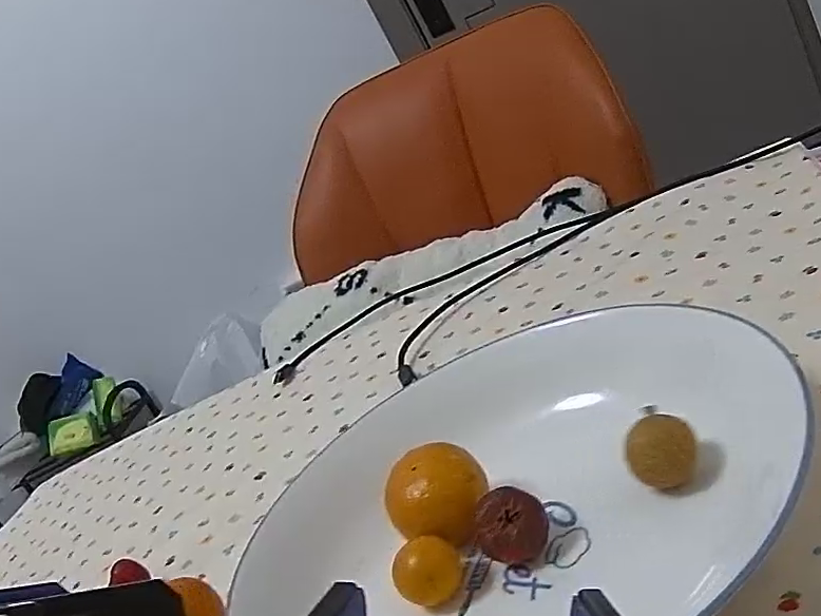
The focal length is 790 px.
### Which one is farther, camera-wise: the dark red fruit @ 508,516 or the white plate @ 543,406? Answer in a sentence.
Of the two, the dark red fruit @ 508,516 and the white plate @ 543,406, the farther is the white plate.

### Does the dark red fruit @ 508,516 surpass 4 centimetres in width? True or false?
False

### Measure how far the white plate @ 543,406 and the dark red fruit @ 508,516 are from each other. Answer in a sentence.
The dark red fruit @ 508,516 lies at a distance from the white plate @ 543,406 of about 7.7 centimetres.

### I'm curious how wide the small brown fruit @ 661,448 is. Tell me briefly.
The small brown fruit @ 661,448 is roughly 2.3 centimetres across.

